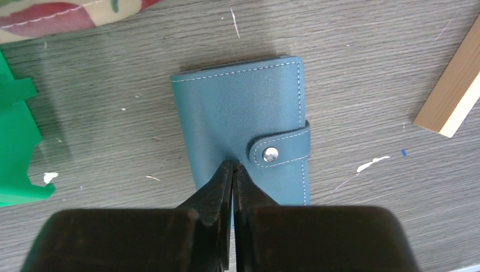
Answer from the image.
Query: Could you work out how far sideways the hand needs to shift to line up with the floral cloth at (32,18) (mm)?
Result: 86 millimeters left.
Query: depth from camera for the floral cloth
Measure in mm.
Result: 106 millimeters.
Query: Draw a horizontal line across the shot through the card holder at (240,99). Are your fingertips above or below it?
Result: Below.
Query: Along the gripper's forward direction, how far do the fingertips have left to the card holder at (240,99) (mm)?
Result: 18 millimeters.
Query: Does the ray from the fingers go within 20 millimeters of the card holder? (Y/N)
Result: N.
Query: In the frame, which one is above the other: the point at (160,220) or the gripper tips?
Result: The gripper tips.
